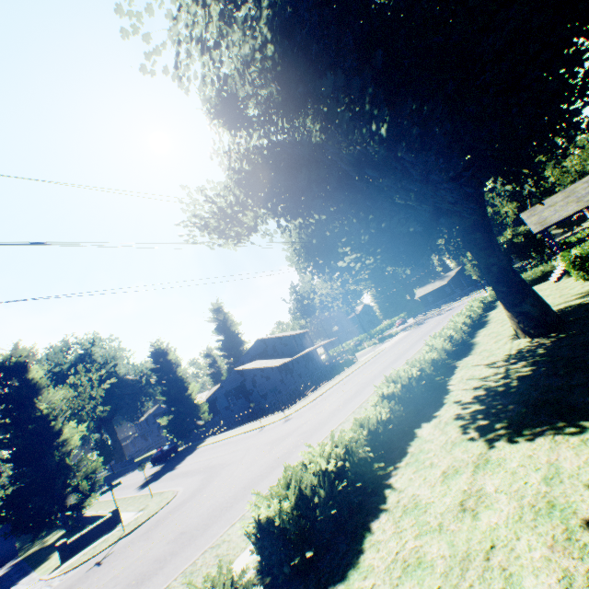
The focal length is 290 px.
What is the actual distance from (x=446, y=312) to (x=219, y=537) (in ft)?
157

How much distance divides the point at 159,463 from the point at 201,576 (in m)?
36.9

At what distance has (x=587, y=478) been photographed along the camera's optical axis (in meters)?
4.99

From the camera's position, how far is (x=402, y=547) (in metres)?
5.48

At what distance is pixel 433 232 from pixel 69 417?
148 ft

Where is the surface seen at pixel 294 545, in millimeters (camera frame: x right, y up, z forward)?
(10, -5216, 6125)

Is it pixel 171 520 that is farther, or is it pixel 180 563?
pixel 171 520

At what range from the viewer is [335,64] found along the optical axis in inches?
363

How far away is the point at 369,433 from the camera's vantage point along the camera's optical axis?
31.6 ft

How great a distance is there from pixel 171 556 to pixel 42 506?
799 inches

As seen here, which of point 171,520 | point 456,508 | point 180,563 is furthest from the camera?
point 171,520

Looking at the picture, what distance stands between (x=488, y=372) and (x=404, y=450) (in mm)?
5778

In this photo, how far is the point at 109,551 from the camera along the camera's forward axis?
13305mm

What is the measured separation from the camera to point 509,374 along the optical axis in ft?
35.9

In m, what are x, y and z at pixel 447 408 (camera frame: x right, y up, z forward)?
(5.54, -4.11, 10.65)

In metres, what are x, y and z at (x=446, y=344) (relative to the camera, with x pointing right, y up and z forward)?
(9.34, -3.08, 18.06)

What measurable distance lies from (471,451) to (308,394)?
2658 centimetres

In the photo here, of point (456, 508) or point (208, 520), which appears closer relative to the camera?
point (456, 508)

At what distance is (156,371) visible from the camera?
42.3m

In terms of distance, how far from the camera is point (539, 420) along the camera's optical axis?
725cm

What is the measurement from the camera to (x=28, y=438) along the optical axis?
22.6 m

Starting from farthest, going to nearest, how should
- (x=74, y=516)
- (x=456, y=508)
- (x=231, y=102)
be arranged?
(x=74, y=516) > (x=231, y=102) > (x=456, y=508)
